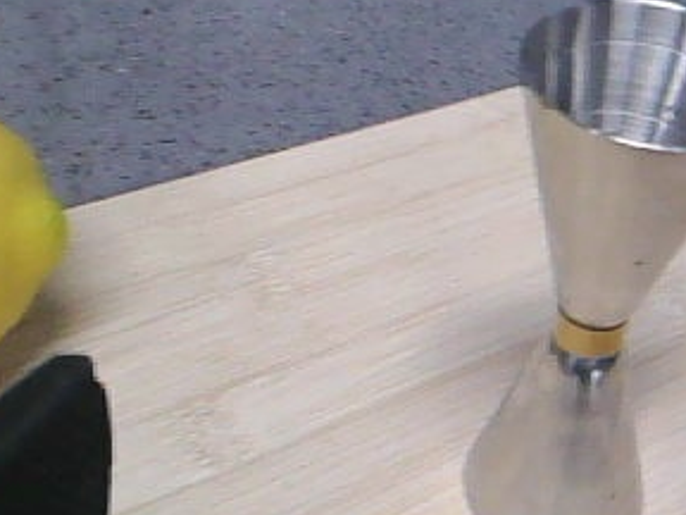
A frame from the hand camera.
Operator: Quick one: depth of pixel (234, 129)?
A) 56.2 cm
B) 115.9 cm
C) 80.7 cm
D) 39.2 cm
Robot: D
Operator: Determine whether pixel (382, 218) is positioned at a distance of less than 62 cm from the camera.
A) No
B) Yes
Robot: B
Operator: Seen from the camera, which is farther off, pixel (36, 463) or pixel (580, 306)?
A) pixel (36, 463)
B) pixel (580, 306)
Robot: B
Operator: Depth reading at pixel (15, 294)?
A) 8.3 cm
B) 4.6 cm
C) 14.8 cm
D) 26.7 cm
Robot: D
Operator: Guess how far pixel (387, 458) is from the lens.
A) 120.7 cm
B) 27.8 cm
C) 13.4 cm
D) 58.0 cm
Robot: B
